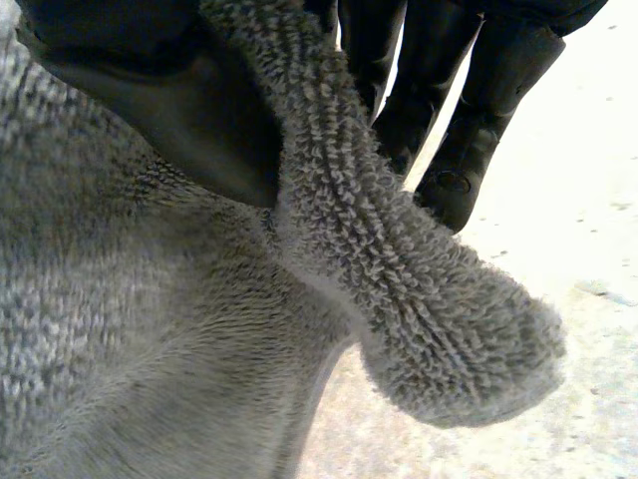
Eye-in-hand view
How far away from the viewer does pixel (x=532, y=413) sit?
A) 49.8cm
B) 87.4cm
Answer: A
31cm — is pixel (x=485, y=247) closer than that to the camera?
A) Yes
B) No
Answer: B
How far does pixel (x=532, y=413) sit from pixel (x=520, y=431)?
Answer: 2.8cm
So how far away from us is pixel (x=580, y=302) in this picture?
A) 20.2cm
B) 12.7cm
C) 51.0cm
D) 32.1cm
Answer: C
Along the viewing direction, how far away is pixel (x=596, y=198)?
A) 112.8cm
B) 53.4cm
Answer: B
